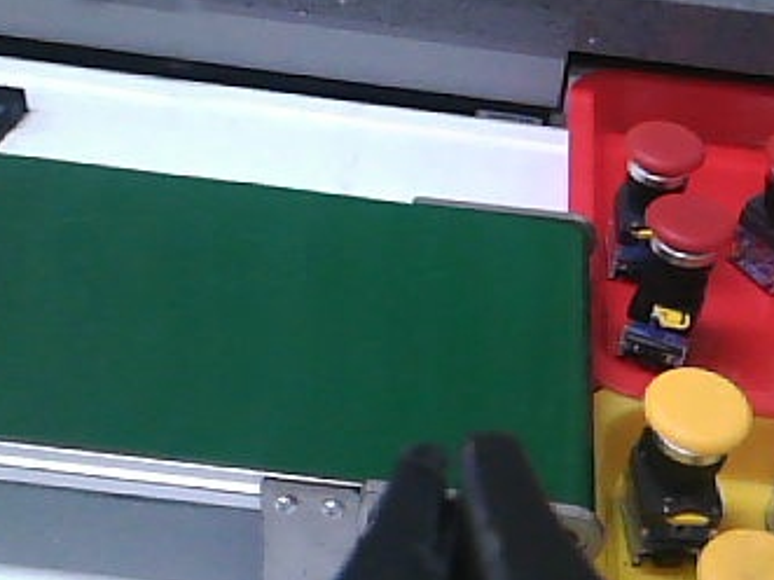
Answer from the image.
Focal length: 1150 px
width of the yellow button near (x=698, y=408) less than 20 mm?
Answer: no
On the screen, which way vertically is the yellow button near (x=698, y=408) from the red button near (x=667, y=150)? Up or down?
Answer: down
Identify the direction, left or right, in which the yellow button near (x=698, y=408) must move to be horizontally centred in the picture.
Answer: left
